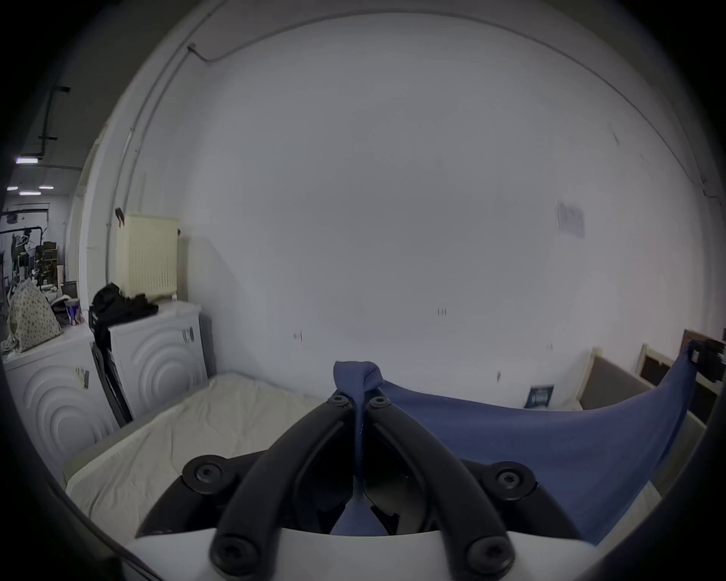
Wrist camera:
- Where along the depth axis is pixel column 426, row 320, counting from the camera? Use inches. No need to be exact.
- 34in.
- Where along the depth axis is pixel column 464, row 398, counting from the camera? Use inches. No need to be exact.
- 34in.
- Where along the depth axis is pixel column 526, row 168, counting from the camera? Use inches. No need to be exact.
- 28in.
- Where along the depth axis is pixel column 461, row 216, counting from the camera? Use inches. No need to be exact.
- 32in.
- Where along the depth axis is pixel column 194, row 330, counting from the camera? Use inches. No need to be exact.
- 37in.
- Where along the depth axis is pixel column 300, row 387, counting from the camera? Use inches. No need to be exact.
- 40in.
